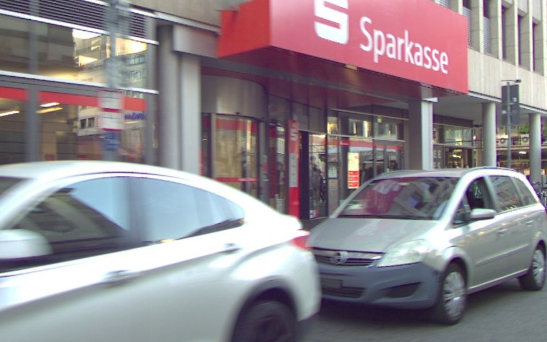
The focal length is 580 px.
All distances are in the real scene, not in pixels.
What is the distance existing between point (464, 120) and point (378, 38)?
1659 cm

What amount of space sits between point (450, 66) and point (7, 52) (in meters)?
10.7

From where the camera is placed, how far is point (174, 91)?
9.88m

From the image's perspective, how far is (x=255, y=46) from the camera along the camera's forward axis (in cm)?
1003

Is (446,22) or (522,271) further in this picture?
(446,22)

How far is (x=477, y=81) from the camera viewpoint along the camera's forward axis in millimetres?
19847

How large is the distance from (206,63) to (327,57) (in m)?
2.29

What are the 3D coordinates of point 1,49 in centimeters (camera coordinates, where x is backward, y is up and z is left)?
(-933, 203, 468)

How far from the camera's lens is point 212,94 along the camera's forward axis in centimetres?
1235

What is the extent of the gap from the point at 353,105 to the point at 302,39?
33.8 feet

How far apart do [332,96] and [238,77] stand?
451 cm

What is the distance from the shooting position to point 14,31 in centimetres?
819

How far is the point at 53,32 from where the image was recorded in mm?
8443

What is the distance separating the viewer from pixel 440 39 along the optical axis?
48.9 feet

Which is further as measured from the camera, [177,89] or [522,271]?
[177,89]

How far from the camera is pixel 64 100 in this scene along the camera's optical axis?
798 centimetres

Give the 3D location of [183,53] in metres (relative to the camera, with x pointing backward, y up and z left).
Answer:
(-10.11, 2.01, 1.60)

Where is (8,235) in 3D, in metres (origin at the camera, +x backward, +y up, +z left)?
(-4.00, -0.46, 1.95)

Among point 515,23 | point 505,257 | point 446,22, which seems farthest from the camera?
point 515,23

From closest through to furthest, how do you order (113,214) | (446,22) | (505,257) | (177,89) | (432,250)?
(113,214) < (432,250) < (505,257) < (177,89) < (446,22)

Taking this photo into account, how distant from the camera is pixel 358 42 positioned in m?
11.9

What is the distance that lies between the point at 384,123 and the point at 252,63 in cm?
1369

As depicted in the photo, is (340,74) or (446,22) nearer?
(340,74)
